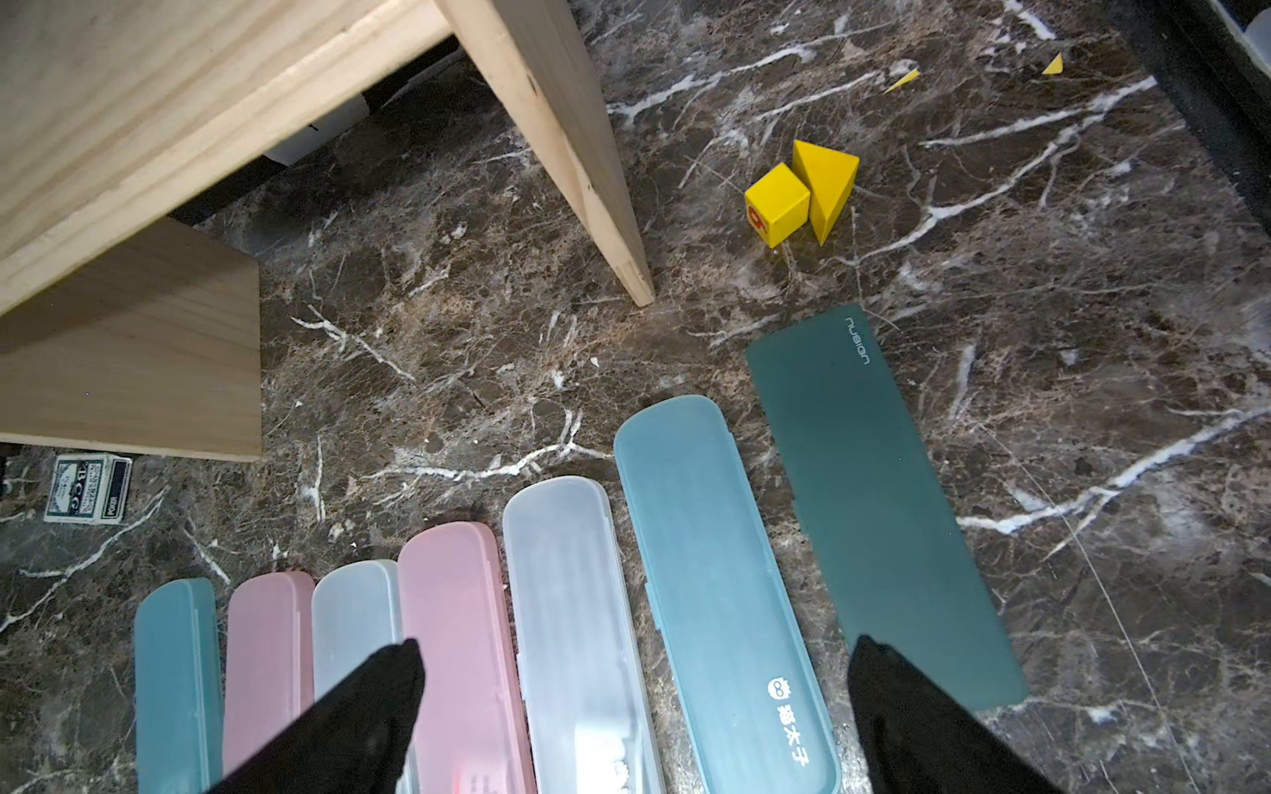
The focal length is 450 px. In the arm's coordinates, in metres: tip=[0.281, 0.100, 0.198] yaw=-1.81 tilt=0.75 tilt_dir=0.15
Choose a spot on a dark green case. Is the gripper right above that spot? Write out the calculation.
Dark green case: at (871, 505)
Where the gripper would land: (733, 568)
Error right in the image ≈ 0.074 m
Error up in the image ≈ 0.034 m
Image right, in the arm's axes = (cos(yaw), sin(yaw)) = (cos(-1.81), sin(-1.81)) = (-0.237, -0.972)
Image up, in the arm's axes = (-sin(yaw), cos(yaw)) = (0.972, -0.237)
Move = error right · image right + error up · image up = 0.074 · (-0.237, -0.972) + 0.034 · (0.972, -0.237) = (0.016, -0.080) m
Goal = tip + move = (0.281, 0.100) + (0.016, -0.080) = (0.297, 0.020) m
Length of the move = √(0.016² + (-0.080)²) = 0.082 m
Lined up (within 0.02 m)? 0.082 ≥ 0.02, so no
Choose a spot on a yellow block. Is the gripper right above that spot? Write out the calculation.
Yellow block: at (778, 196)
Where the gripper would land: (733, 568)
Error right in the image ≈ 0.039 m
Error up in the image ≈ 0.208 m
Image right, in the arm's axes = (cos(yaw), sin(yaw)) = (cos(-1.81), sin(-1.81)) = (-0.237, -0.972)
Image up, in the arm's axes = (-sin(yaw), cos(yaw)) = (0.972, -0.237)
Move = error right · image right + error up · image up = 0.039 · (-0.237, -0.972) + 0.208 · (0.972, -0.237) = (0.193, -0.087) m
Goal = tip + move = (0.281, 0.100) + (0.193, -0.087) = (0.474, 0.013) m
Length of the move = √(0.193² + (-0.087)²) = 0.212 m
Lined up (within 0.02 m)? 0.212 ≥ 0.02, so no
